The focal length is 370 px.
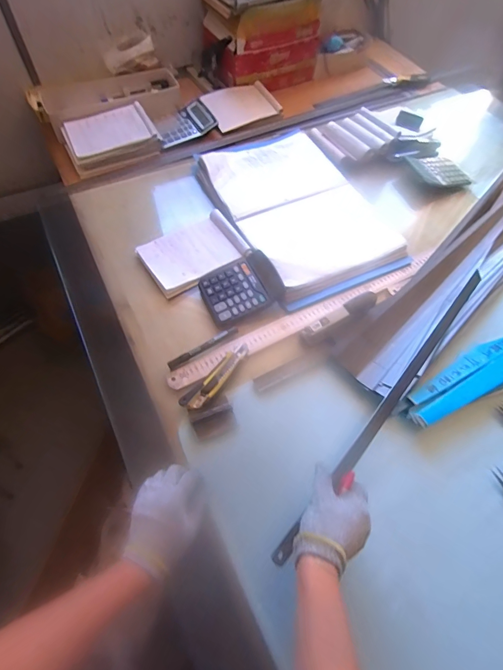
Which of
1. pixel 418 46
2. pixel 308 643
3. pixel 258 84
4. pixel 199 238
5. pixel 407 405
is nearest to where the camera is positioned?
pixel 308 643

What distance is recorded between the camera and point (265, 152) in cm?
95.0

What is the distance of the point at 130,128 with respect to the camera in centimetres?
94.9

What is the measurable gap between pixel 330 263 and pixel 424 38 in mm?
1453

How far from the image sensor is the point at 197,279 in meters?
0.733

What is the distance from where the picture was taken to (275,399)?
25.16 inches

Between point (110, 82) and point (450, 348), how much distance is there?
1.124 meters

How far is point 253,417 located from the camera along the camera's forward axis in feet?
2.100

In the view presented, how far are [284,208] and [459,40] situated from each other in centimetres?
158.4

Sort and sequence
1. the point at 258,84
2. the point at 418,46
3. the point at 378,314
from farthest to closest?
the point at 418,46 > the point at 258,84 > the point at 378,314

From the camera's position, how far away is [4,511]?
141.0 centimetres

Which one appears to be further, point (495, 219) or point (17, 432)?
point (17, 432)

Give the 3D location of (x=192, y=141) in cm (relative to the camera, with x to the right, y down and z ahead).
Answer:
(-15.8, -52.4, 99.1)

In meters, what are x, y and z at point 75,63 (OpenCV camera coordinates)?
(-0.515, -0.796, 1.073)

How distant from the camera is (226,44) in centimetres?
102.7

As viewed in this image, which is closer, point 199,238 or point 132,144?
point 199,238

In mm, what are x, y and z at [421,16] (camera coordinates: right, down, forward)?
(710, -1332, 1528)

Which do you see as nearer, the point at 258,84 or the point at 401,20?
the point at 258,84

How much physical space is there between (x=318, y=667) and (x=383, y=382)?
1.291ft

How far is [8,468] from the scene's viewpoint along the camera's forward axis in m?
1.433

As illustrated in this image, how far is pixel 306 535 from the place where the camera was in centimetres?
41.4

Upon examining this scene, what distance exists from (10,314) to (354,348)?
1.560 meters

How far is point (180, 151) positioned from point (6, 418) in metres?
1.254
